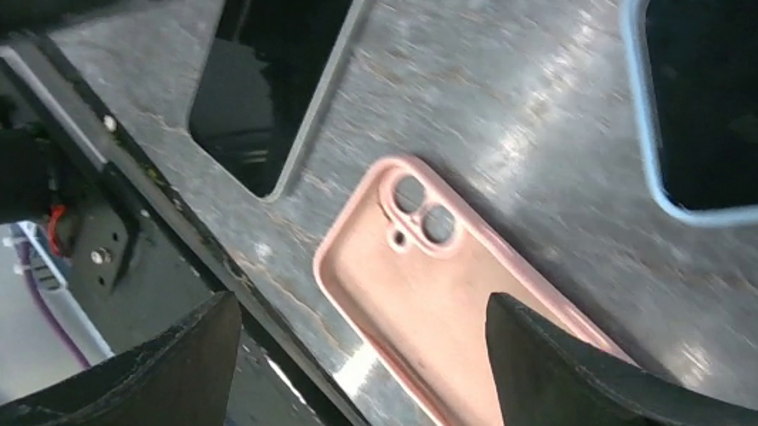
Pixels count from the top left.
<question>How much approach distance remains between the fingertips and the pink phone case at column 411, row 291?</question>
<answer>Roughly 49 mm.</answer>
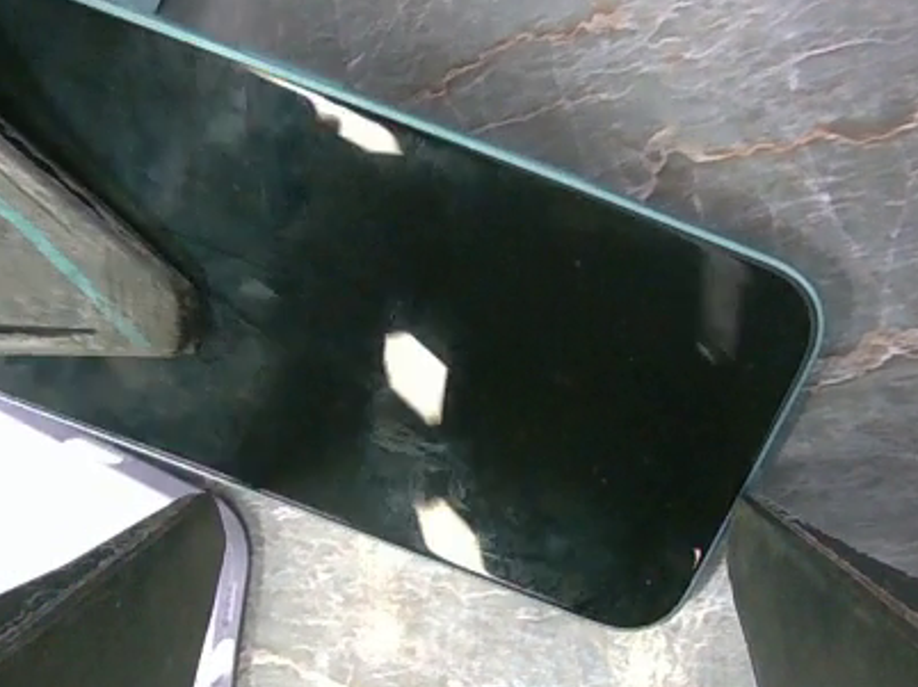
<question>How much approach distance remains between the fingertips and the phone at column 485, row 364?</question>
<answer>Roughly 17 mm.</answer>
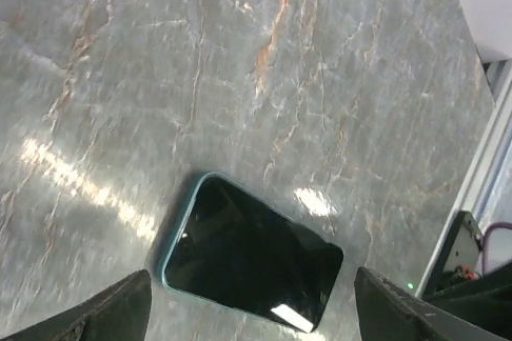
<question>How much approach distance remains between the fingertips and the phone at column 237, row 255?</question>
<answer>Roughly 63 mm.</answer>
